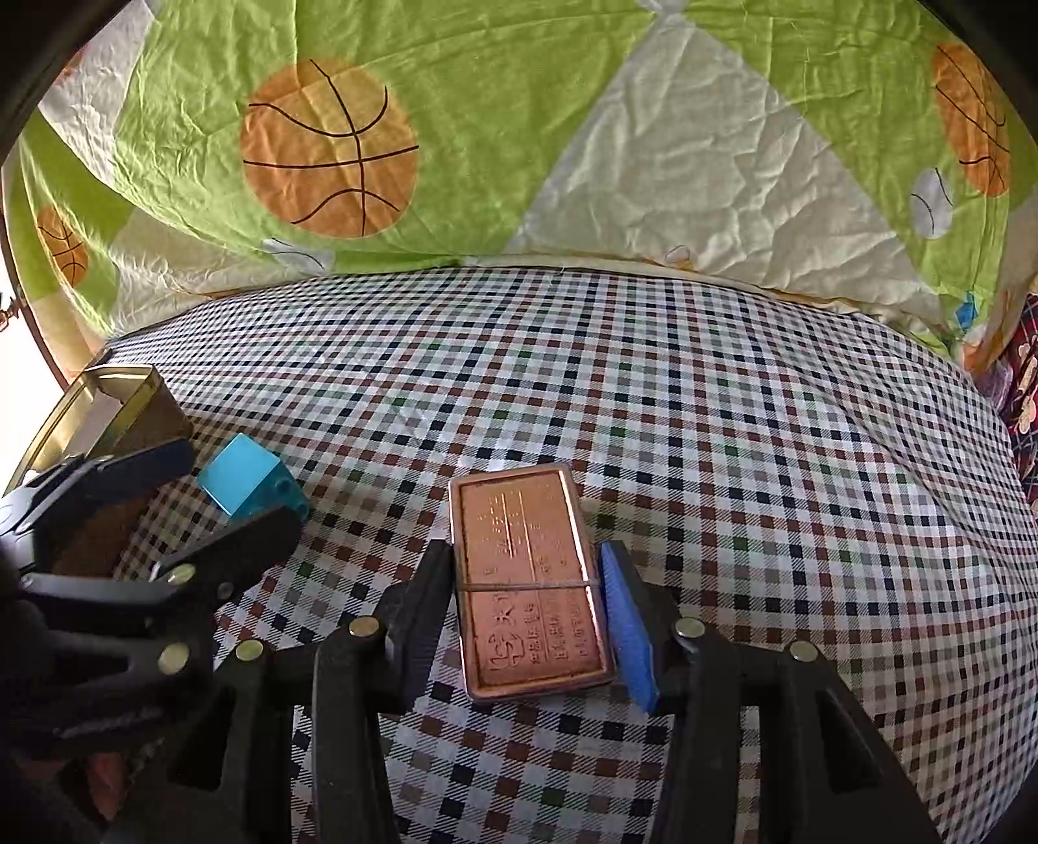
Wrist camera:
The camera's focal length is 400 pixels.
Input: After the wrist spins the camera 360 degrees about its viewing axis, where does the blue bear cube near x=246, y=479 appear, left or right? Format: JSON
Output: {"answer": "left"}
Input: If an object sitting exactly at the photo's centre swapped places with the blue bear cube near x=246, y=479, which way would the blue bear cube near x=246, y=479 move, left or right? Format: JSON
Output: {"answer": "right"}
